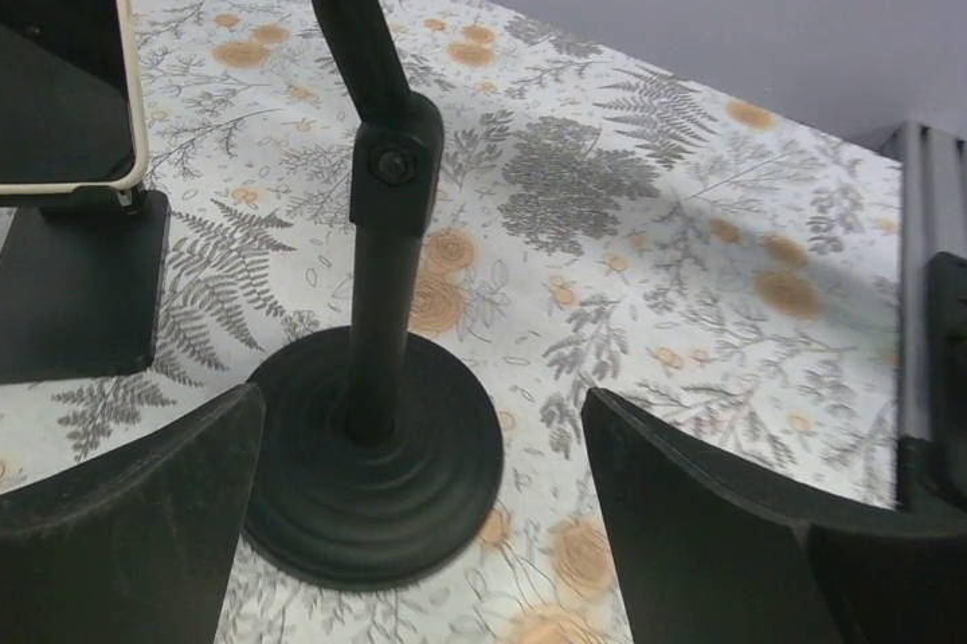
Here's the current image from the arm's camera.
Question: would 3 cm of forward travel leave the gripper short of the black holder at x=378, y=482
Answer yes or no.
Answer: no

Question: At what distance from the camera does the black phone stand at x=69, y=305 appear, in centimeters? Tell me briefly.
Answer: Depth: 25.3 cm.

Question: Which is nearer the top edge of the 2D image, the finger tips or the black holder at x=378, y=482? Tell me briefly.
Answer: The finger tips are closer to the top edge than the black holder at x=378, y=482.

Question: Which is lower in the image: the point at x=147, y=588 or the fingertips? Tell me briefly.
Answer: The point at x=147, y=588 is lower in the image.

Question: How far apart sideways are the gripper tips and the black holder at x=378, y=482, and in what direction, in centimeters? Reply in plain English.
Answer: 1.8 cm left to line up with the black holder at x=378, y=482.

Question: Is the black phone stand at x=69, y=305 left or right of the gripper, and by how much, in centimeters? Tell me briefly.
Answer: Close to 15.9 cm left.

